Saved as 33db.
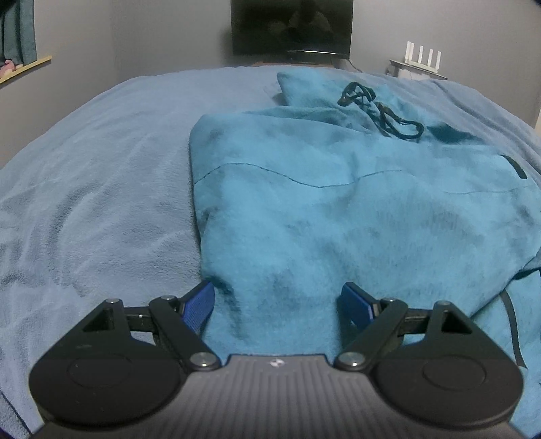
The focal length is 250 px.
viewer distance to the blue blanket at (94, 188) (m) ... 0.26
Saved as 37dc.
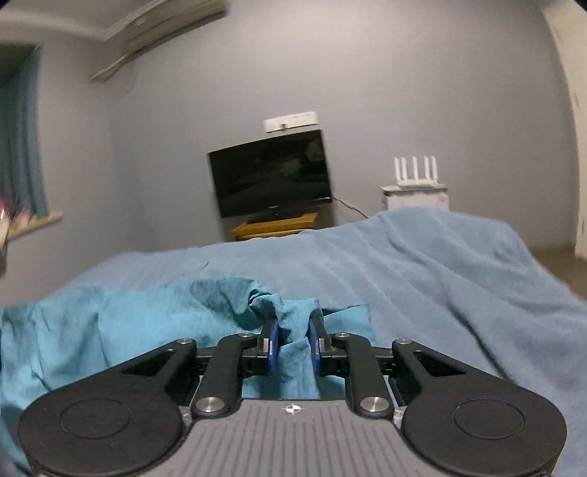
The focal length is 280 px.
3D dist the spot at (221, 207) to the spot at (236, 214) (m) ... 0.13
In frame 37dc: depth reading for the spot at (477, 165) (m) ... 1.67
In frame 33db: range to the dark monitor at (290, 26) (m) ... 1.32
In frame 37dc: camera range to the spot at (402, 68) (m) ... 1.64
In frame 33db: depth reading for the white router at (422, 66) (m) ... 1.40
